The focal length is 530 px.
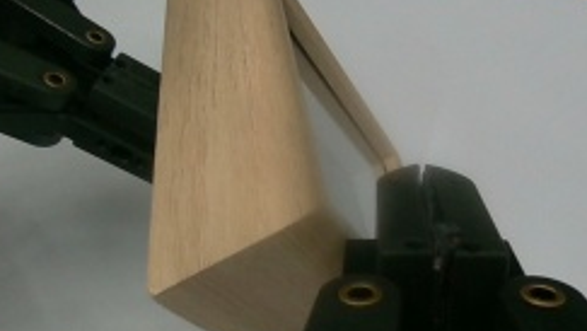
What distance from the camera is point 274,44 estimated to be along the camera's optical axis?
0.350 ft

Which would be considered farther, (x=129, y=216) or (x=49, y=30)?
(x=129, y=216)

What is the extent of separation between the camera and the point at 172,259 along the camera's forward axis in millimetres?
79

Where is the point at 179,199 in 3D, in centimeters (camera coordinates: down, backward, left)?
(0.5, -8.7, 1.8)

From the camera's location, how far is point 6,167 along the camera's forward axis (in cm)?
29.4

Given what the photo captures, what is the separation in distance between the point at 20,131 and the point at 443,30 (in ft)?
0.865

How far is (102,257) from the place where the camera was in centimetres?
24.1

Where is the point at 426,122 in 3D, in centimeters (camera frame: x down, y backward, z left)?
(-2.3, -27.1, -7.0)

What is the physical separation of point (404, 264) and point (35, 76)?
4.01 inches

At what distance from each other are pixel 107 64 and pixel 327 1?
9.86 inches

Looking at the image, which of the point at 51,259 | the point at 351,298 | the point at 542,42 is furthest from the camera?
the point at 542,42

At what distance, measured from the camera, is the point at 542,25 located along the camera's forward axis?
320mm

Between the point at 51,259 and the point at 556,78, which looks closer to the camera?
the point at 51,259

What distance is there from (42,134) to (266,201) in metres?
0.086

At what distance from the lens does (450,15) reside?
0.342m

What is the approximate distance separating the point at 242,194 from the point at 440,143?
7.70 inches

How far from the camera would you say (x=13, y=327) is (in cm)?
22.3

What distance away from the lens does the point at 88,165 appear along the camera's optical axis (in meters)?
0.286

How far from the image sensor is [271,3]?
0.128 meters

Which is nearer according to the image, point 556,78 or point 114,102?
point 114,102

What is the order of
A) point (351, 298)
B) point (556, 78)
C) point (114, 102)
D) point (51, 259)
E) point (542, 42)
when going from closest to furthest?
point (351, 298), point (114, 102), point (51, 259), point (556, 78), point (542, 42)

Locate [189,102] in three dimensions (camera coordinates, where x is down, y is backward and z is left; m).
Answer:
(-0.011, -0.101, 0.019)
